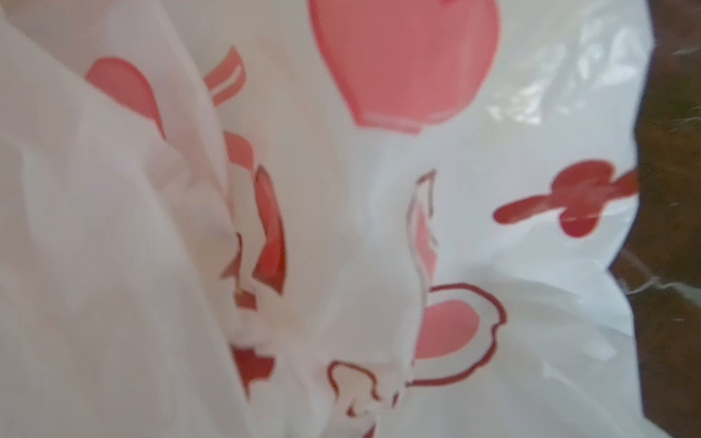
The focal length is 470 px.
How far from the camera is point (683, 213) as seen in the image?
0.272m

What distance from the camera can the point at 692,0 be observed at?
0.285m

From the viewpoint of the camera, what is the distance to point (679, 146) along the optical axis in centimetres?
27.4

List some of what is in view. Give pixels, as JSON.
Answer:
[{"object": "white cartoon-print bag", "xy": [424, 321]}]

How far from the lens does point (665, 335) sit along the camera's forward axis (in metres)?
0.262

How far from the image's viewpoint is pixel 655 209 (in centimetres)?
26.7

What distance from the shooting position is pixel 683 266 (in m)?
0.269
